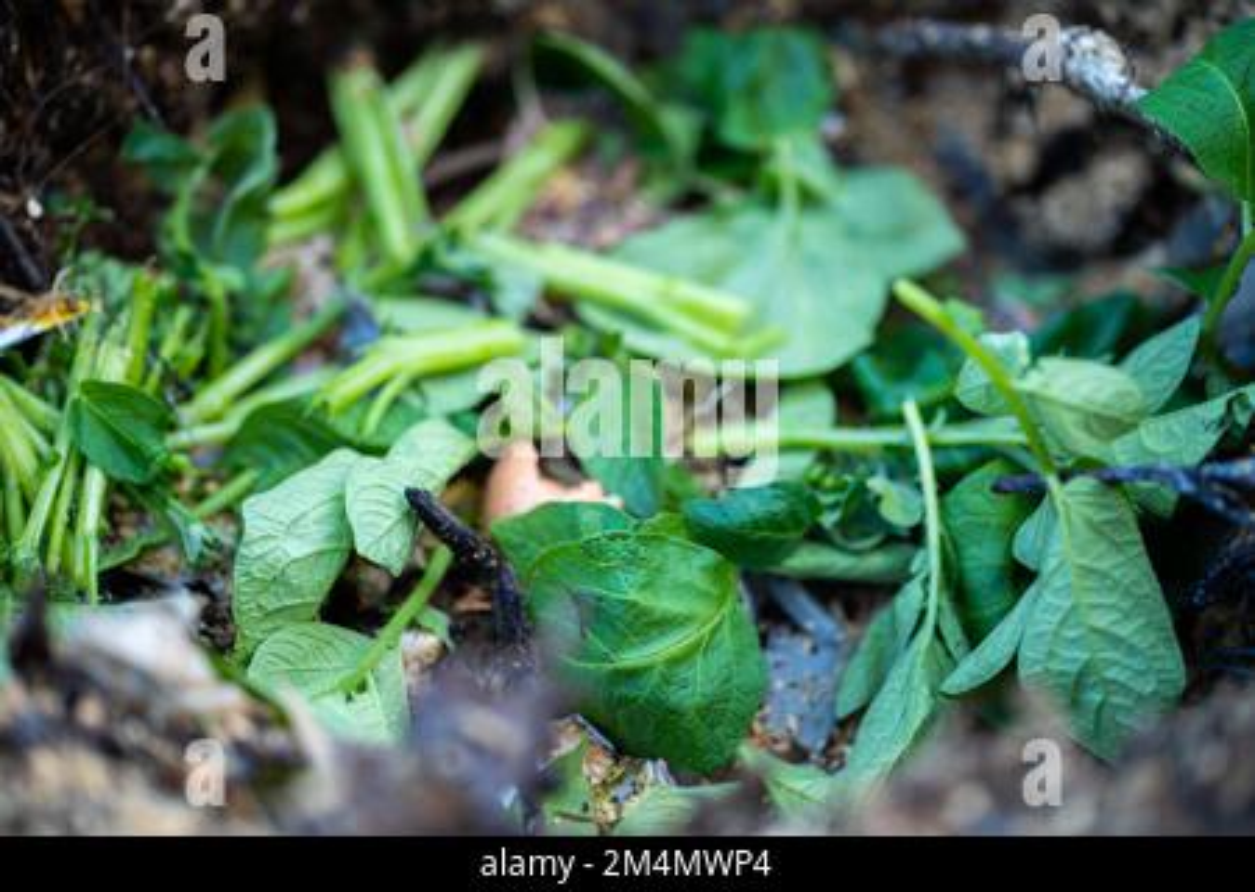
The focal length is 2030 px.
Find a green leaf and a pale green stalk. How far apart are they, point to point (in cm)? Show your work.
Green leaf: at (801, 266), depth ≈ 74.4 cm
Pale green stalk: at (257, 366), depth ≈ 68.4 cm
Gap in the image plane ≈ 19.3 cm
Depth gap = 74.4 - 68.4 = 6.0 cm
Straight-line distance = √(gap in the image plane² + depth gap²) = √(19.3² + 6.0²) = 20.2 cm
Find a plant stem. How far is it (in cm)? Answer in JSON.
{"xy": [852, 439], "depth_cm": 65.1}
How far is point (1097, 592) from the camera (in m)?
0.574
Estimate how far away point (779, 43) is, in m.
0.794
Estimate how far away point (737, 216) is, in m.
0.767
